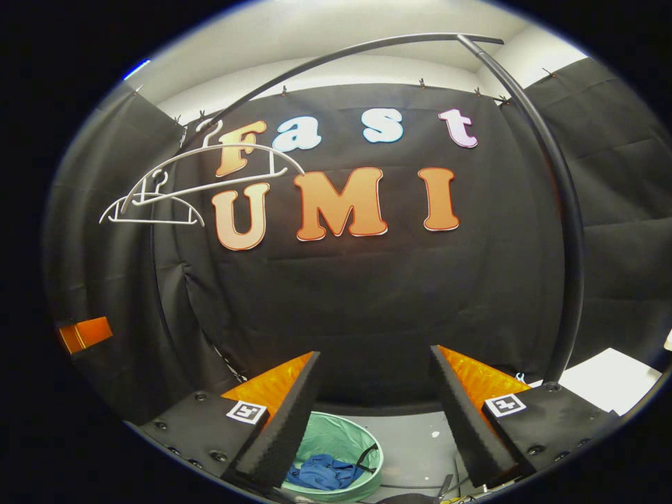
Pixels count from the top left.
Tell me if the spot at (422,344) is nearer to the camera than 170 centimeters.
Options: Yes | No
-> Yes
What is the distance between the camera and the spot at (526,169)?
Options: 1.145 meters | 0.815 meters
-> 0.815 meters
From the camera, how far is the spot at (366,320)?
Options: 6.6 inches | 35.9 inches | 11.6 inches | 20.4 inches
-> 35.9 inches
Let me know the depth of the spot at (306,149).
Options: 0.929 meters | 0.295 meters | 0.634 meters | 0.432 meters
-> 0.929 meters
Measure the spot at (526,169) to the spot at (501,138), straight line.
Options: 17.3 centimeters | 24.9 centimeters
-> 24.9 centimeters
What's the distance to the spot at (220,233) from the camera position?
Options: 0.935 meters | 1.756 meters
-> 0.935 meters
